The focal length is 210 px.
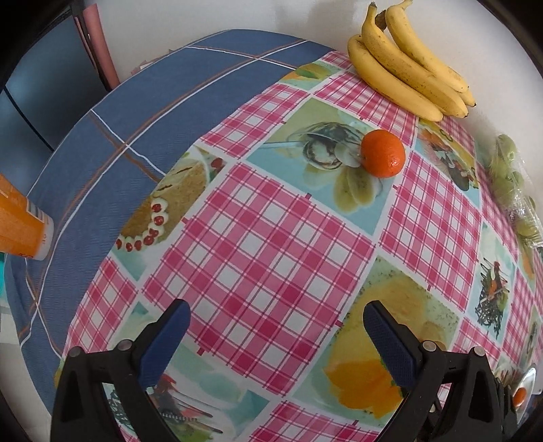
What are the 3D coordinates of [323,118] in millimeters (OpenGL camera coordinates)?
(48, 118, -177)

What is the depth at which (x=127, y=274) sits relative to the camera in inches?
4.97

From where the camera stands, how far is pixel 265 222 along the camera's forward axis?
0.142m

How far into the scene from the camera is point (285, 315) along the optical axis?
125mm

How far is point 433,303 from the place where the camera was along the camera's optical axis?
128mm

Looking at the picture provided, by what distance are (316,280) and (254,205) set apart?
2.62 inches

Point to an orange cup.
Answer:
(22,224)

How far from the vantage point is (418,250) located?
0.141 metres

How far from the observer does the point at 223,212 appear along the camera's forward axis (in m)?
0.143

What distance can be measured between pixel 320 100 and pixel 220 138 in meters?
0.118

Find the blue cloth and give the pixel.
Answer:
(112, 112)

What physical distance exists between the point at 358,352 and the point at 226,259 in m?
0.109

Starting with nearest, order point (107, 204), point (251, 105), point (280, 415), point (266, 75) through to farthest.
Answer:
point (280, 415)
point (107, 204)
point (251, 105)
point (266, 75)

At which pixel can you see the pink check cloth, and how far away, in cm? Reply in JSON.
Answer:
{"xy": [265, 245], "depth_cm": 13.8}

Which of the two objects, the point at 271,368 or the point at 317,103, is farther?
the point at 317,103

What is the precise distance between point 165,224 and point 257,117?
12.9 cm

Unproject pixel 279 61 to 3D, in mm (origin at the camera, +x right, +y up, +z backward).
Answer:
(6, 258, -221)

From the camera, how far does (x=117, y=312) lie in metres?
0.116

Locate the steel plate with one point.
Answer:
(528, 386)

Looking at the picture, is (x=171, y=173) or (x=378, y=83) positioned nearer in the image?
(x=171, y=173)

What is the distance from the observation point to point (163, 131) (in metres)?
0.169

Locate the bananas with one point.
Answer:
(412, 70)
